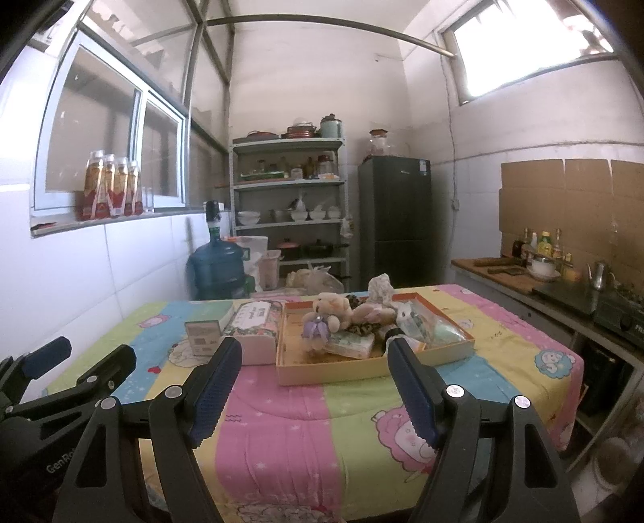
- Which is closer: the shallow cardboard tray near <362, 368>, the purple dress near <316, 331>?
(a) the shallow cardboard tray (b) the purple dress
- (a) the shallow cardboard tray
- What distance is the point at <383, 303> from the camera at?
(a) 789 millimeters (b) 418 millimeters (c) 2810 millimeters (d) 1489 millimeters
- (b) 418 millimeters
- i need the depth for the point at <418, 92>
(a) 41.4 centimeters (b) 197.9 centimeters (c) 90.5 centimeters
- (b) 197.9 centimeters
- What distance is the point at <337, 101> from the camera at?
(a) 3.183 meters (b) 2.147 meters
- (b) 2.147 meters
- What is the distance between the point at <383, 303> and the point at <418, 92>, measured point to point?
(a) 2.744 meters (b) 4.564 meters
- (a) 2.744 meters
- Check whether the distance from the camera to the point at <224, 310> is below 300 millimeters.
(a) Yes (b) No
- (b) No
